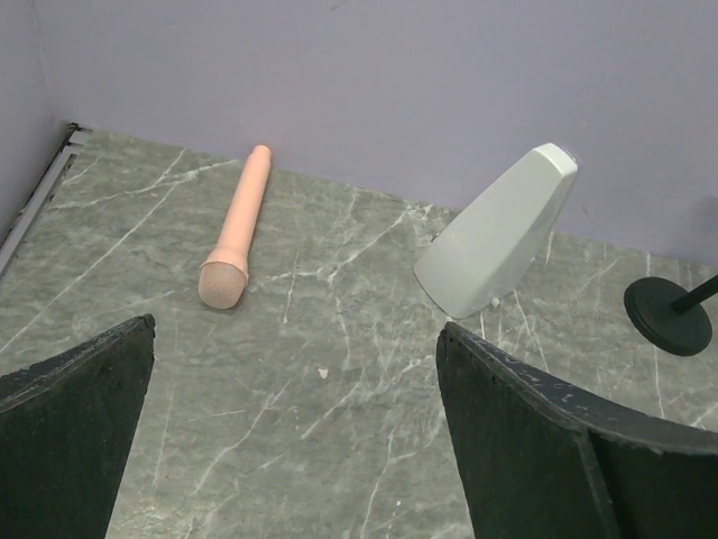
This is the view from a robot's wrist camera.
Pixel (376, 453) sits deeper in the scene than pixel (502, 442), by 35 cm.
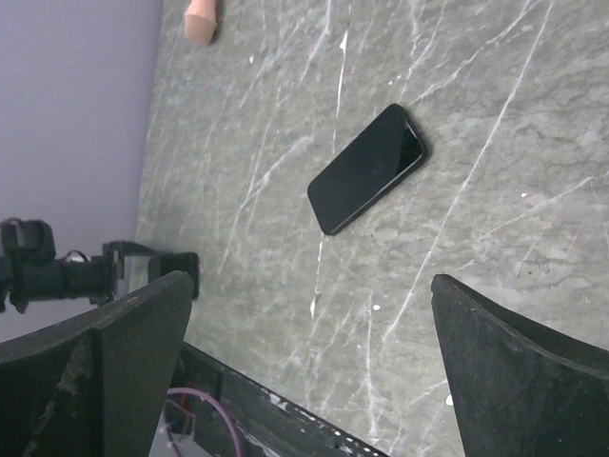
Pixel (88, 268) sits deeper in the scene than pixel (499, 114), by 29 cm.
